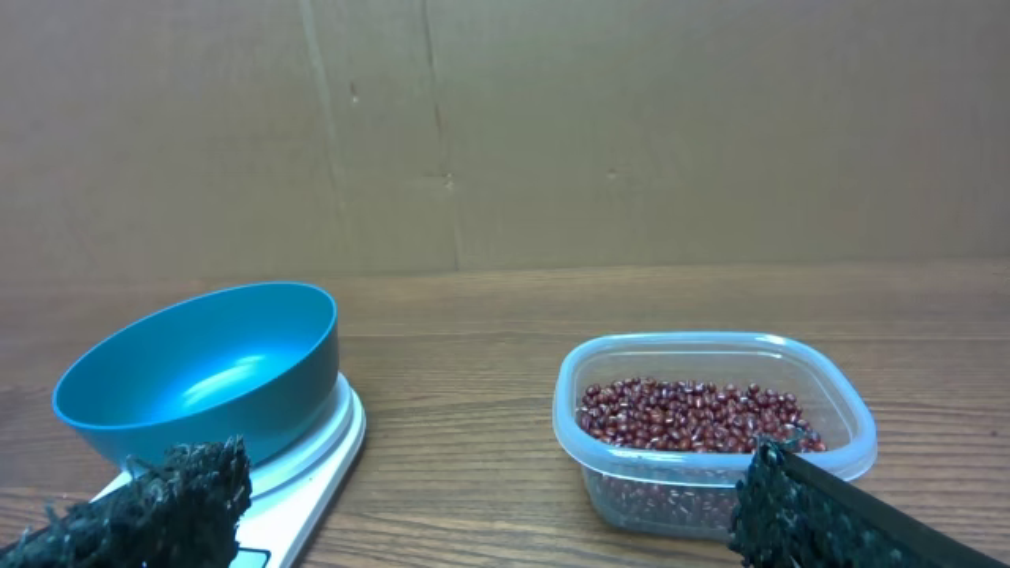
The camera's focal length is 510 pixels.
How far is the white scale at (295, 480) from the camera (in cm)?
31.2
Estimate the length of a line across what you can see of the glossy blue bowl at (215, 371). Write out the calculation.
Actual size: about 16.3 cm
Edges: (61, 377), (336, 371)
Size in pixels = sqrt((336 - 61)^2 + (377 - 371)^2) = 275 px
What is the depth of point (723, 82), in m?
0.52
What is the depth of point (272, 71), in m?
0.59
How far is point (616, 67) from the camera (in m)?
0.53
